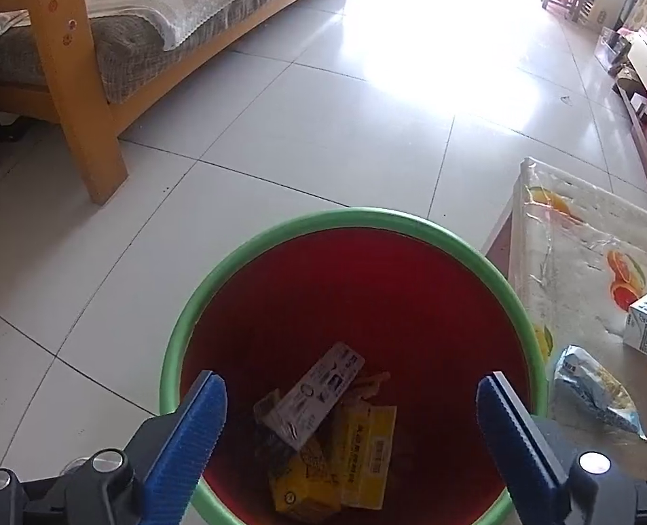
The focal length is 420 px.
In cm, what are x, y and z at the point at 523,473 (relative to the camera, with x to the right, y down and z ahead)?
(4.2, 4.5, 7.3)

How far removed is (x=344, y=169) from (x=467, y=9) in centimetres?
176.1

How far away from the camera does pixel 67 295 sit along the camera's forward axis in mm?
760

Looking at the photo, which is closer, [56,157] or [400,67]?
[56,157]

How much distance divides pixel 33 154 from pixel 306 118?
0.842m

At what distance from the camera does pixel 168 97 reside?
46.65 inches

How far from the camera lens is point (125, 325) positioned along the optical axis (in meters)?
0.738

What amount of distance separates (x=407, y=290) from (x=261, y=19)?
52.71 inches

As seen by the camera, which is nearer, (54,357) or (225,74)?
(54,357)

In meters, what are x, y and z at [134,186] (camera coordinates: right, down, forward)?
(-0.471, -0.188, 0.951)

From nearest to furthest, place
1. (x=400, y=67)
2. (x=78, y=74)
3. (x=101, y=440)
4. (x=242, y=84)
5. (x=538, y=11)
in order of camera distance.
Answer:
(x=101, y=440), (x=78, y=74), (x=242, y=84), (x=400, y=67), (x=538, y=11)

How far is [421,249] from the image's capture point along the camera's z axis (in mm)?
299

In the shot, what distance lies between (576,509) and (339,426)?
388mm

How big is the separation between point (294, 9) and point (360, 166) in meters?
1.165

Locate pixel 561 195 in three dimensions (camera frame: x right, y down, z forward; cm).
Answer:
(25.7, -7.5, 39.7)

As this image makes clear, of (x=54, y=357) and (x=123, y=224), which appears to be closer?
(x=54, y=357)

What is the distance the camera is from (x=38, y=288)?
76.1 cm

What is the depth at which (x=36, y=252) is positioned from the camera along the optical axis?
2.670 feet

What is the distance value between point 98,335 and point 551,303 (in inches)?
29.86

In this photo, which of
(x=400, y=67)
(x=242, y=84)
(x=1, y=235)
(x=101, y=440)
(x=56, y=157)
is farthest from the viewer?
(x=400, y=67)

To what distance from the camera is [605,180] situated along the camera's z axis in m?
1.169

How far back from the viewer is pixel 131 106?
0.870 m

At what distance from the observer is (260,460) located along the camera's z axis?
0.358 m
